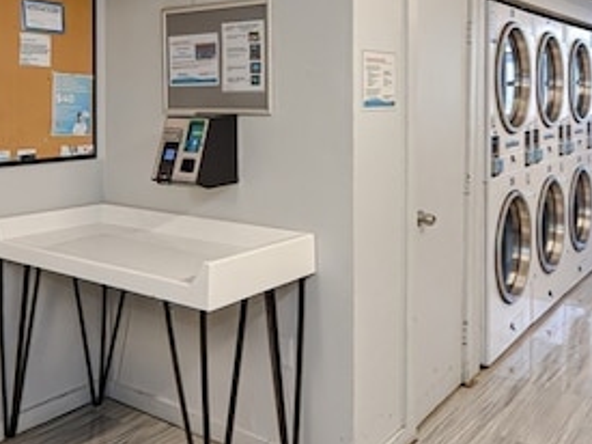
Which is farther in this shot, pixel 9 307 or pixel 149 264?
pixel 9 307

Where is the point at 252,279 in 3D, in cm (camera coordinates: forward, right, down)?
(240, -15, 19)

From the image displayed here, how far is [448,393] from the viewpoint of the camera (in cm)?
360

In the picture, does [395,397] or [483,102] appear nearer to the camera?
[395,397]

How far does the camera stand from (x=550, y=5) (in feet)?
14.9

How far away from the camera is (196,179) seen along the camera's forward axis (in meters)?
2.74

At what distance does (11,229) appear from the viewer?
114 inches

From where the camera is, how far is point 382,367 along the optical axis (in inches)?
114

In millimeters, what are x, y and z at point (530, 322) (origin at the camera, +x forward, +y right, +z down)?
(4553, 1444, 602)

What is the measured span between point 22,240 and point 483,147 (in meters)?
2.29

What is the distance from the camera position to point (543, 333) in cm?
453

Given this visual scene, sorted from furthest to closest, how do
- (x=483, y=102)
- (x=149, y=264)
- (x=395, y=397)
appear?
(x=483, y=102) → (x=395, y=397) → (x=149, y=264)

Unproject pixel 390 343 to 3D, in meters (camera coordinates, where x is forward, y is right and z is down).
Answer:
(2.95, 0.38, 0.48)

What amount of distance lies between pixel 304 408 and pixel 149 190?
1.16 m

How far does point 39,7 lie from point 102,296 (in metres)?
1.37

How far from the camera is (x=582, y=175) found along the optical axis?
17.6ft

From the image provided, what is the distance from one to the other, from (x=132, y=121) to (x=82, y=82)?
0.97 feet

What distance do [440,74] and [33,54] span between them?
1.83 metres

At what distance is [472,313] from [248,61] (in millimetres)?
1828

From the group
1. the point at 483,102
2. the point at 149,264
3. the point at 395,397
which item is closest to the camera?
the point at 149,264

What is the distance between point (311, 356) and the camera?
9.13 ft

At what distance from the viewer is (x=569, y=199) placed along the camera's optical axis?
5.06m

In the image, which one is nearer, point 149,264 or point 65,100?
point 149,264
